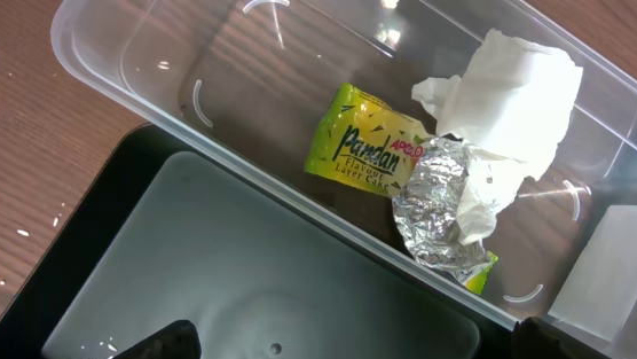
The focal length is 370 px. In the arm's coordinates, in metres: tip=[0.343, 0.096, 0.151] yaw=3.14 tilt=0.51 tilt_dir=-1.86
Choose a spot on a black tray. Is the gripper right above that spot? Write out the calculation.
Black tray: at (275, 286)
Spot straight below the gripper: (319, 265)
Error right in the picture ≈ -0.028 m
Error up in the picture ≈ -0.013 m
Picture right, in the arm's axes = (cos(yaw), sin(yaw)) = (cos(3.14), sin(3.14)) = (-1.000, 0.002)
Picture up, in the arm's axes = (-sin(yaw), cos(yaw)) = (-0.002, -1.000)
Move = error right * picture right + error up * picture up = -0.028 * (-1.000, 0.002) + (-0.013) * (-0.002, -1.000) = (0.028, 0.013) m
Goal = tip + move = (0.343, 0.096) + (0.028, 0.013) = (0.371, 0.109) m
Distance to move = sqrt(0.028^2 + 0.013^2) = 0.031 m
Lined up (within 0.02 m)? 0.031 >= 0.02, so no
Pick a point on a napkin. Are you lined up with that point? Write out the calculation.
Napkin: at (510, 85)
Spot straight below the gripper: (319, 265)
Error right in the picture ≈ 0.089 m
Error up in the picture ≈ 0.098 m
Picture right, in the arm's axes = (cos(yaw), sin(yaw)) = (cos(3.14), sin(3.14)) = (-1.000, 0.002)
Picture up, in the arm's axes = (-sin(yaw), cos(yaw)) = (-0.002, -1.000)
Move = error right * picture right + error up * picture up = 0.089 * (-1.000, 0.002) + 0.098 * (-0.002, -1.000) = (-0.089, -0.098) m
Goal = tip + move = (0.343, 0.096) + (-0.089, -0.098) = (0.254, -0.002) m
Distance to move = sqrt((-0.089)^2 + (-0.098)^2) = 0.132 m
Lined up (within 0.02 m)? 0.132 >= 0.02, so no
